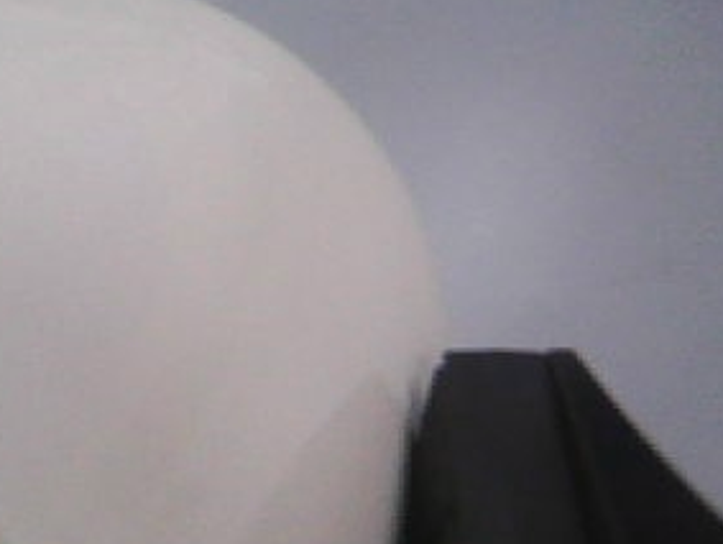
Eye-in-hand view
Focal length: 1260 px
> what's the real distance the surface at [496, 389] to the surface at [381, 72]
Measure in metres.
Best guess: 1.32 m.
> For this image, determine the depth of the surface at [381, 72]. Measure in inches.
Looks like 56 in.
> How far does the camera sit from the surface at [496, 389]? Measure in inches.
Depth: 5 in.
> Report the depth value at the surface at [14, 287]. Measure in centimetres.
The camera is 12 cm from the surface at [14, 287].
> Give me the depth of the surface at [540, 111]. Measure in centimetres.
Maybe 137 cm.
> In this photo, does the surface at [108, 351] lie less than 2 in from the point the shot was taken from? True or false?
False.
